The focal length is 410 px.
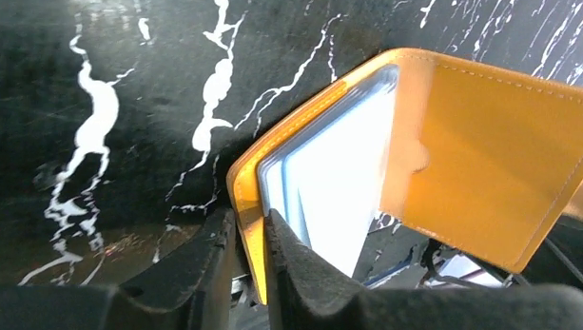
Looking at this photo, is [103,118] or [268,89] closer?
[103,118]

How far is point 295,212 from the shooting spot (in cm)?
15.6

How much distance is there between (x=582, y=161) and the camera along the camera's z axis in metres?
0.15

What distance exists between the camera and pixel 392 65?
0.16 metres

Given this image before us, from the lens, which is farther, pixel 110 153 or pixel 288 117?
pixel 288 117

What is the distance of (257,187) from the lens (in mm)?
141

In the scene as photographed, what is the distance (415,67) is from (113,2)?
11.7 centimetres

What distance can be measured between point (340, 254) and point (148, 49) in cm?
14.8

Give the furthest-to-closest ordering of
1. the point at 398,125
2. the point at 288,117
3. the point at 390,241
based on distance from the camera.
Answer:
the point at 390,241 → the point at 398,125 → the point at 288,117

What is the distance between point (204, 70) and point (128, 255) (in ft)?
0.21

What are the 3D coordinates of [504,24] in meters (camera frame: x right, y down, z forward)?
(0.115, -0.077, 0.232)

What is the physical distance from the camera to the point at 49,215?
9.7 centimetres

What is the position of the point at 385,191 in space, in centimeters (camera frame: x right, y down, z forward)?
(4.6, 1.3, 20.7)

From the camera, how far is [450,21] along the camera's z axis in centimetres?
18.6

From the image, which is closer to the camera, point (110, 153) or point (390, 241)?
point (110, 153)

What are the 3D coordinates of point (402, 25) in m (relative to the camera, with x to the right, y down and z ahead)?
(0.042, -0.054, 0.161)

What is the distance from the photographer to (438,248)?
1.405 feet

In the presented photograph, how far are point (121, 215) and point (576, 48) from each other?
0.41 metres

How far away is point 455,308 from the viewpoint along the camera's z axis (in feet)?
0.11

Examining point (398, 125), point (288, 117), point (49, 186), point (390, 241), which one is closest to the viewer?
point (49, 186)

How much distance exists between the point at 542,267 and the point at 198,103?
7.43 inches

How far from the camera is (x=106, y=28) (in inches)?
3.22

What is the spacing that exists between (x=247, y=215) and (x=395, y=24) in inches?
3.52
